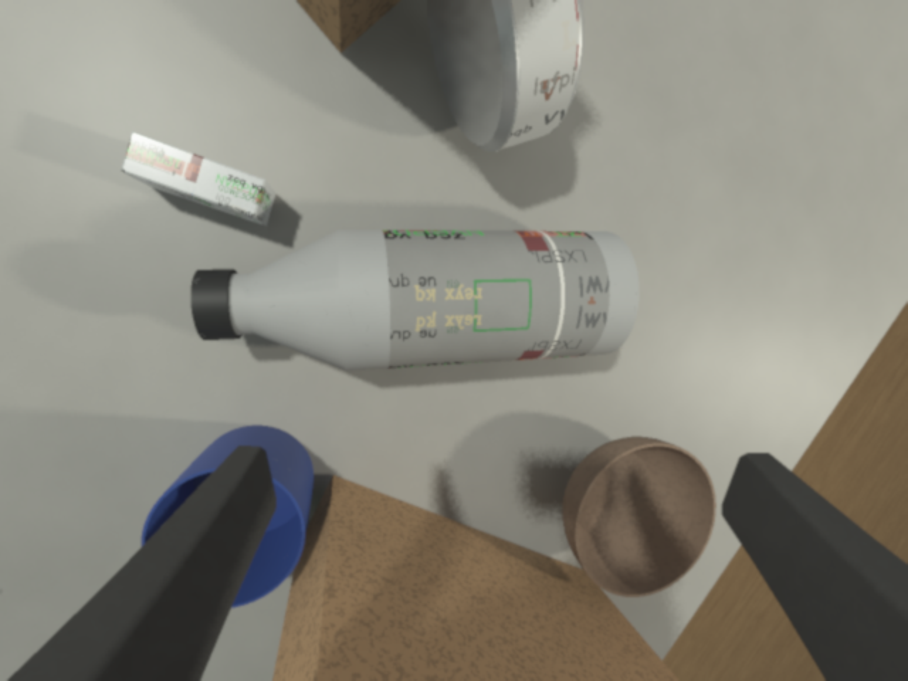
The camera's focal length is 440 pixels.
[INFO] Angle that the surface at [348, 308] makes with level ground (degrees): 4 degrees
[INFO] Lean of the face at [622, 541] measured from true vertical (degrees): 45 degrees
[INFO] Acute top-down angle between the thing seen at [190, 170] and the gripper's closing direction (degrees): 17 degrees
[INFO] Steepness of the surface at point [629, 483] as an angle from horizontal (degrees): 0 degrees
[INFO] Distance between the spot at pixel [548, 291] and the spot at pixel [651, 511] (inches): 7 in
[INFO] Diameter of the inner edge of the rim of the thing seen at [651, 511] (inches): 3 in
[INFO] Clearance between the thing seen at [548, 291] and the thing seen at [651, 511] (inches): 2 in
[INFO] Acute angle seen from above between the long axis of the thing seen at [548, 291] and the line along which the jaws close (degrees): 2 degrees
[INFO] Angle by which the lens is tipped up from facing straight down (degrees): 15 degrees
